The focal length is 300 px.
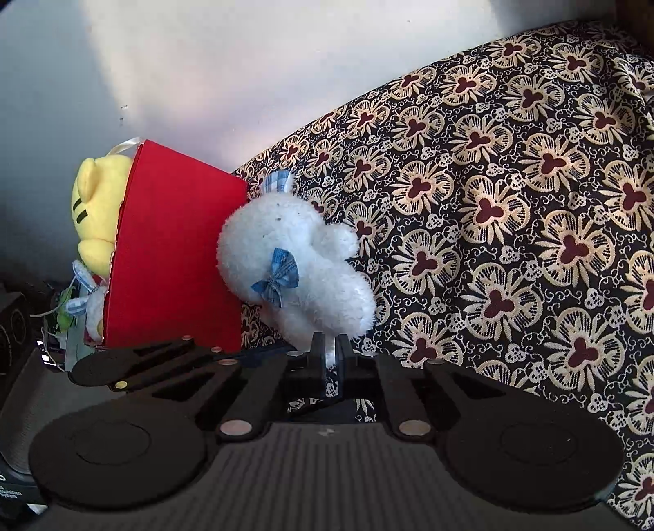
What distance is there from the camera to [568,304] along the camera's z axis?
106mm

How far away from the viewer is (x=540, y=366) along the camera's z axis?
0.355ft

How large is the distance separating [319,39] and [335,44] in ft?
0.04

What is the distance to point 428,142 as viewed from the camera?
178mm

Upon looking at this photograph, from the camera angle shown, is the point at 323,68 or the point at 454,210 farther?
the point at 323,68

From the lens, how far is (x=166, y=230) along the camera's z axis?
224 mm

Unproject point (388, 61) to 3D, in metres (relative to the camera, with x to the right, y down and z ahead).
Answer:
(0.044, -0.165, 0.203)

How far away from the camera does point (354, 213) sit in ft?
0.66

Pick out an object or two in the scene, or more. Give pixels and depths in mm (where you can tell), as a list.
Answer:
- red box [172, 253]: 225 mm
- bunny [286, 262]
- yellow plush [96, 213]: 176 mm
- floral bedspread [511, 213]: 134 mm

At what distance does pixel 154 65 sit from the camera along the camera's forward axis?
19.3 centimetres

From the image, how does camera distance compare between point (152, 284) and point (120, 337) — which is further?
point (152, 284)

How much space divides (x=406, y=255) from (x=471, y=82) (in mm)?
129

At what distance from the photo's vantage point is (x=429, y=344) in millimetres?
149

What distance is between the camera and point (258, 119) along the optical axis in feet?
0.90

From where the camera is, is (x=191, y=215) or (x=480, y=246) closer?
(x=480, y=246)

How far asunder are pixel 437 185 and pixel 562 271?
0.285ft

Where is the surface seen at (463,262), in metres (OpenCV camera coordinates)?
(0.066, -0.002, 0.146)

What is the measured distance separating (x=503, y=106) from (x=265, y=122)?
0.22m
